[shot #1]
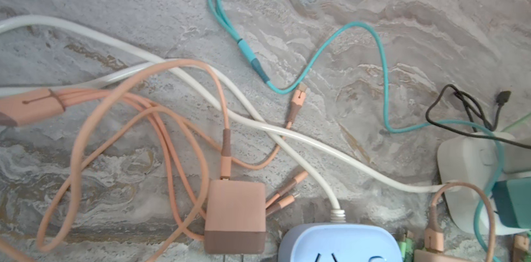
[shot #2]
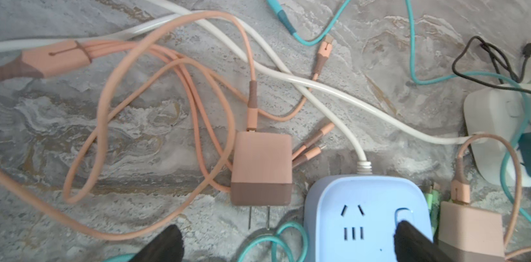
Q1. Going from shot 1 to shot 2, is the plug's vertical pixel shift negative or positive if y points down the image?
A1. Negative.

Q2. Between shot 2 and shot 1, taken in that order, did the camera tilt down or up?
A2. Up.

